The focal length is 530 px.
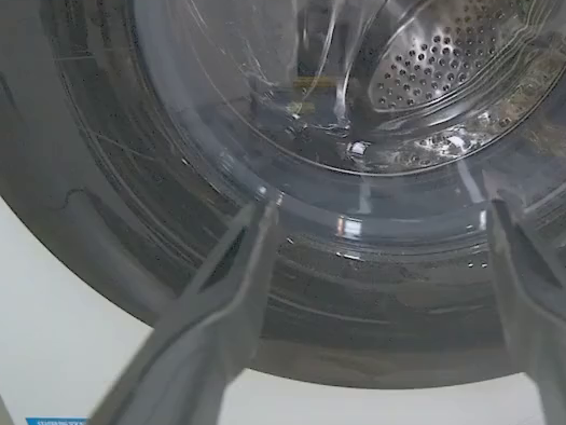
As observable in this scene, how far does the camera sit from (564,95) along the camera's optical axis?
1.093 feet

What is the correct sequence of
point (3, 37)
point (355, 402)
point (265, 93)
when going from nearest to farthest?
point (3, 37)
point (265, 93)
point (355, 402)

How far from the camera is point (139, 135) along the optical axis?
334 mm

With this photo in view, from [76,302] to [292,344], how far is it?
0.529ft

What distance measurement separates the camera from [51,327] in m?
0.437

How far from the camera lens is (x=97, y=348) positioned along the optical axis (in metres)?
0.447

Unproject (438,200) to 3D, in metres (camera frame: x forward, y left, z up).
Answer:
(0.372, -0.111, 0.008)

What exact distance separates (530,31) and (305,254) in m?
0.211

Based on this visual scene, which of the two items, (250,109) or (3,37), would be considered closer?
(3,37)

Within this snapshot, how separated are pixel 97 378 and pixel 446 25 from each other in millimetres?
383

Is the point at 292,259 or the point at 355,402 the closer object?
the point at 292,259

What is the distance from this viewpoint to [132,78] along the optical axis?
323 mm

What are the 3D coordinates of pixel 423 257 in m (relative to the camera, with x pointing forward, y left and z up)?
(0.356, -0.095, -0.032)

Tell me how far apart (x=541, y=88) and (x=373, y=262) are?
0.168 meters

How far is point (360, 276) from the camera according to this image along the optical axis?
0.361m

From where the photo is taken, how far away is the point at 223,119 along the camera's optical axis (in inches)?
13.98

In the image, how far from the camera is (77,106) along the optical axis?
12.35 inches

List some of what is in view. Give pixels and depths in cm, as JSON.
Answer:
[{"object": "steel drum", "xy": [460, 49], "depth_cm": 33.2}]
